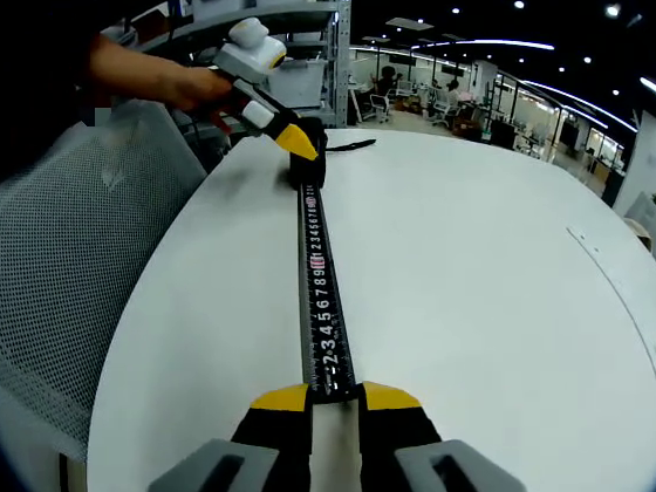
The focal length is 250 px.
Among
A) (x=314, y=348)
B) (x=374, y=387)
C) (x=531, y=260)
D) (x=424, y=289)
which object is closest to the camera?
(x=374, y=387)

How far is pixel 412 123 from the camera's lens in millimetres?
4111

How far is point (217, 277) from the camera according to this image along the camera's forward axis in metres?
0.19

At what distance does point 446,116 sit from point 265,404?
5.34 metres

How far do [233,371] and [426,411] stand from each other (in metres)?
0.12

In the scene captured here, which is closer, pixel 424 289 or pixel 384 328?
pixel 384 328

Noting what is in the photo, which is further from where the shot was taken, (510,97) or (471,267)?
(510,97)

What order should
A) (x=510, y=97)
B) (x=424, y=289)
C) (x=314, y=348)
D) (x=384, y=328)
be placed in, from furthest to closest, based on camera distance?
1. (x=510, y=97)
2. (x=424, y=289)
3. (x=384, y=328)
4. (x=314, y=348)

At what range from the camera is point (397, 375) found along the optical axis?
12.7 centimetres

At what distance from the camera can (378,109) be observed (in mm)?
3758

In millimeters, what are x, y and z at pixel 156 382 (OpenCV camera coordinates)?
(-115, 86, 116)

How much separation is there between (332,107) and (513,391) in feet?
4.17

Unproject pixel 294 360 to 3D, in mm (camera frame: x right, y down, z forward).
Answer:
(-21, 68, 137)

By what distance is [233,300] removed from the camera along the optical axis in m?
0.17

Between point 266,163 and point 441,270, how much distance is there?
32.6 centimetres

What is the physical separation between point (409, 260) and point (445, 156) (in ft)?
1.18

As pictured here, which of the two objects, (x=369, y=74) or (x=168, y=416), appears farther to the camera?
(x=369, y=74)

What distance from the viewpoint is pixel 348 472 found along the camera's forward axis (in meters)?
0.08

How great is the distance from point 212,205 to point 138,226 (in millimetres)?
104

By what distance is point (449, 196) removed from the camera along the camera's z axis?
30.5cm

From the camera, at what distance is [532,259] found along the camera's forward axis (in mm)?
206

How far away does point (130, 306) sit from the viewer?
0.537 feet

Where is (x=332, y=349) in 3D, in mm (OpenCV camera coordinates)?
(2, 58, 131)
